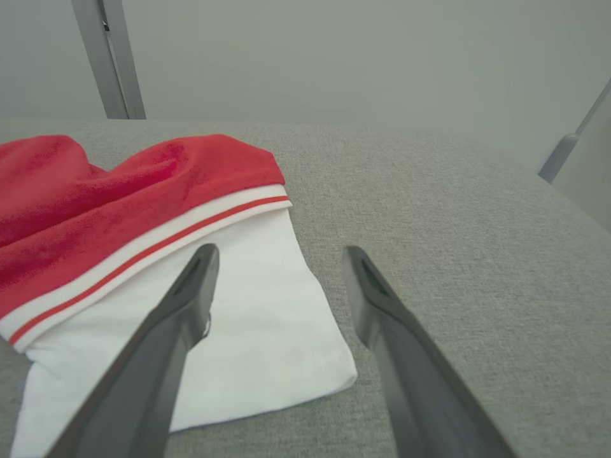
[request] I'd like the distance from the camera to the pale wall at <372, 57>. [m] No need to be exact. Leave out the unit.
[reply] 0.59
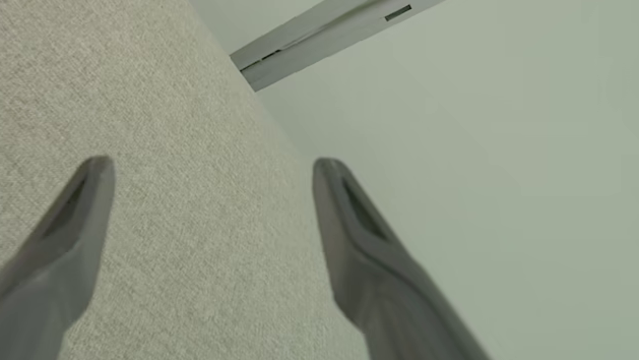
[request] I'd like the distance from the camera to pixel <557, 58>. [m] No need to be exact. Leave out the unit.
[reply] 0.75
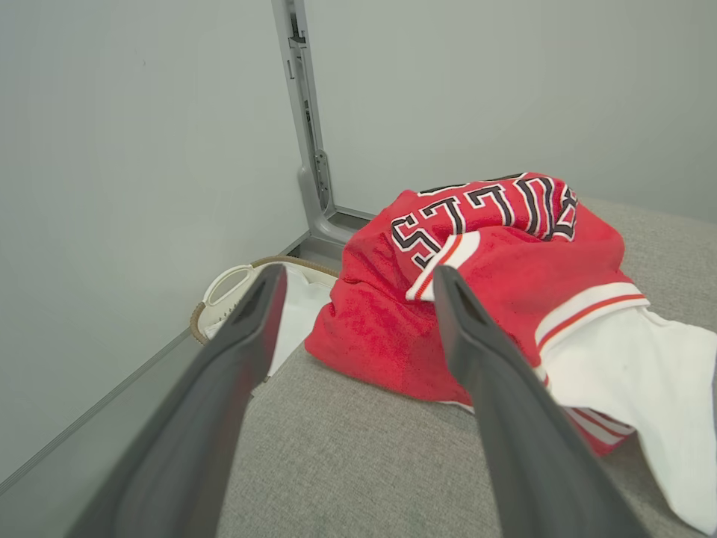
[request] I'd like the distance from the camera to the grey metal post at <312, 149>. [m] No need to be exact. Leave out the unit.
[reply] 0.89
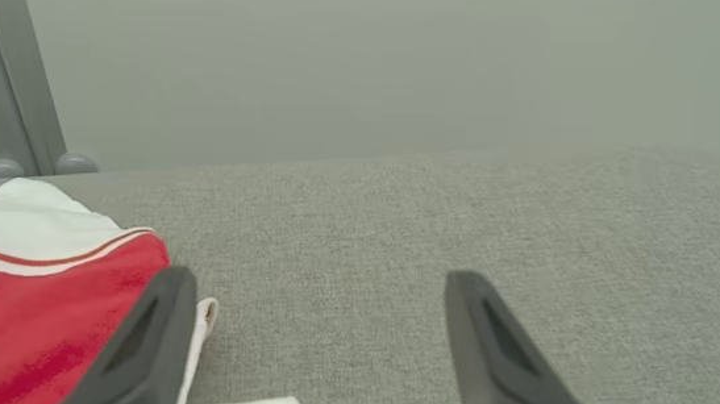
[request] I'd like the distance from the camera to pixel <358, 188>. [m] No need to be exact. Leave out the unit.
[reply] 0.33
